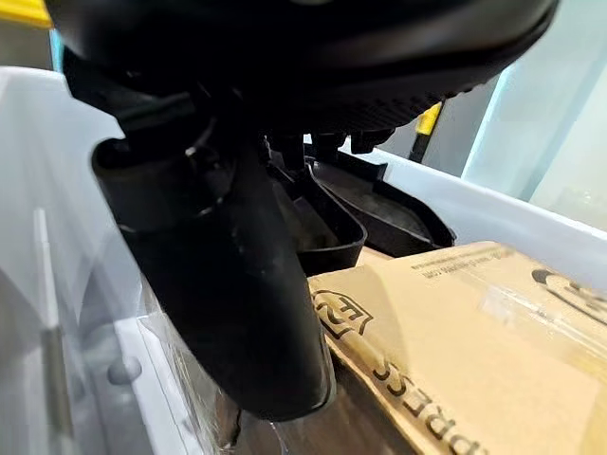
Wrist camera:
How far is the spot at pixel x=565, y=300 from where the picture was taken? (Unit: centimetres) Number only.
16.1
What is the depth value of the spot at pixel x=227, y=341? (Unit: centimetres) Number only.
6.3
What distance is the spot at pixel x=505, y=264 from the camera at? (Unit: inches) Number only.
7.4
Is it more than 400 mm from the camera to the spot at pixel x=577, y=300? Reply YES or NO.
NO
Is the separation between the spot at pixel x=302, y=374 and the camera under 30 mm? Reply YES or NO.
NO
